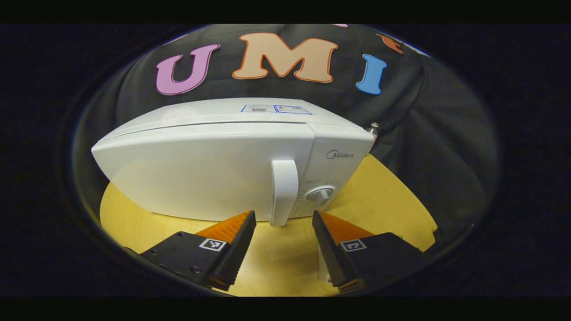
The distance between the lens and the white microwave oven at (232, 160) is 5.5 inches.
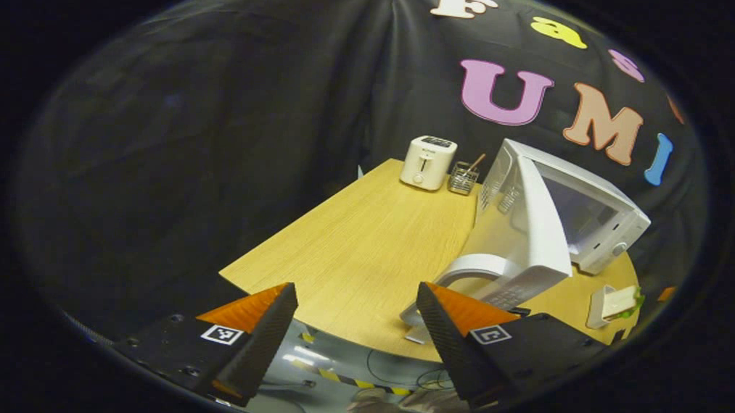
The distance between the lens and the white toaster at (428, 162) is 23.9 inches.
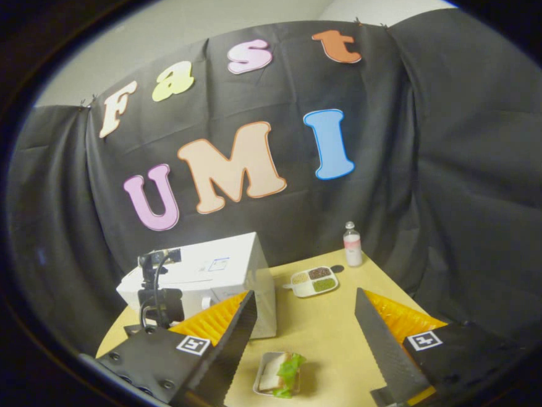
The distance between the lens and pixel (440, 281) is 24.9 inches.
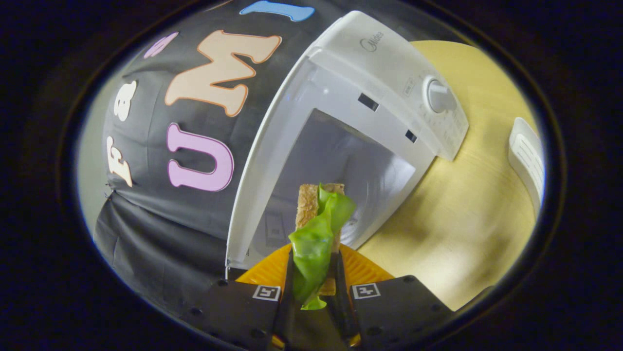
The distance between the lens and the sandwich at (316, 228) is 4.2 inches.
